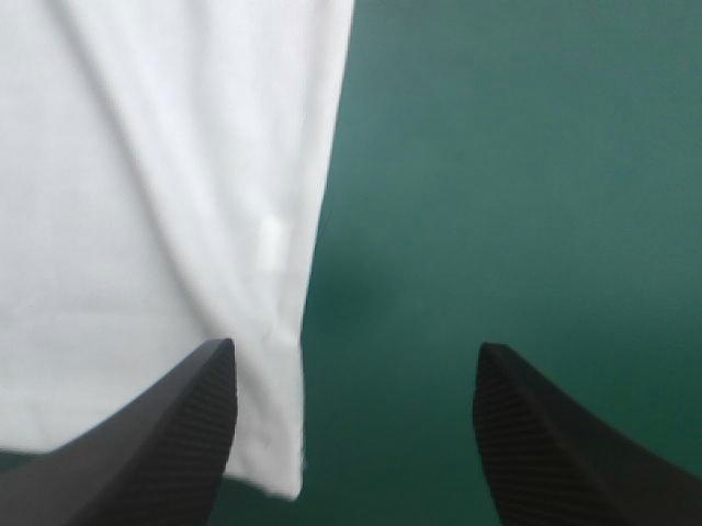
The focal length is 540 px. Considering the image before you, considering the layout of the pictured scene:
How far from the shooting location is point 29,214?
8.20 inches

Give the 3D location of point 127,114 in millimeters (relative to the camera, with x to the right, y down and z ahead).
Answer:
(-85, -47, 209)

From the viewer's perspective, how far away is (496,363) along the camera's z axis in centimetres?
10.6

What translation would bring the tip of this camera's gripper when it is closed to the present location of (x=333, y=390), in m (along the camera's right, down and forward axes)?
(-0.008, 0.033, 0.109)

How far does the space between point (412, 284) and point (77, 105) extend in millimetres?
150

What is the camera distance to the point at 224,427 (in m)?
0.112

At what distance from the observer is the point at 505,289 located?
0.778 ft

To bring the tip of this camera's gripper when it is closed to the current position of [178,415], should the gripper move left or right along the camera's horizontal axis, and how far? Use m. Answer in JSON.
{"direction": "left", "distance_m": 0.029}

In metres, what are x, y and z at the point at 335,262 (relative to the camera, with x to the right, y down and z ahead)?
(-0.006, 0.010, 0.227)

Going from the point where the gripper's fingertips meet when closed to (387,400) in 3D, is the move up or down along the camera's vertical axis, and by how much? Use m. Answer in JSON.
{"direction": "down", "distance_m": 0.038}

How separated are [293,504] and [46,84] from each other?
0.194 m

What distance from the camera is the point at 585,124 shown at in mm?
234

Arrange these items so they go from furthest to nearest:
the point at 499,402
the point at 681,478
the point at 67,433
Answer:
the point at 67,433 > the point at 499,402 > the point at 681,478

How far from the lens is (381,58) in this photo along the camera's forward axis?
221 millimetres

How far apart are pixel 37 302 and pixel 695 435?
11.52 inches

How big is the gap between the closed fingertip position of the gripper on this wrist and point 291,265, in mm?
106

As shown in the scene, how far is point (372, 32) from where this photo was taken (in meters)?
0.219

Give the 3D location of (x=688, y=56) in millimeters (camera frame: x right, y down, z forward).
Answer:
(145, -78, 235)

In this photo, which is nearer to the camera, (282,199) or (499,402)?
(499,402)

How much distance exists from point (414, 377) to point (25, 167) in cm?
17.6

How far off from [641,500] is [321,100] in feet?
0.600

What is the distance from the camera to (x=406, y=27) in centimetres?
22.1

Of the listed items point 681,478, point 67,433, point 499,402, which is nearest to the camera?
point 681,478

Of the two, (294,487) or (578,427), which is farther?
(294,487)

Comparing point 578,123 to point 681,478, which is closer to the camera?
point 681,478

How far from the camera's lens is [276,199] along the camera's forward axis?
22.0 centimetres

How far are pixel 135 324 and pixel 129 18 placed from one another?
0.118 m
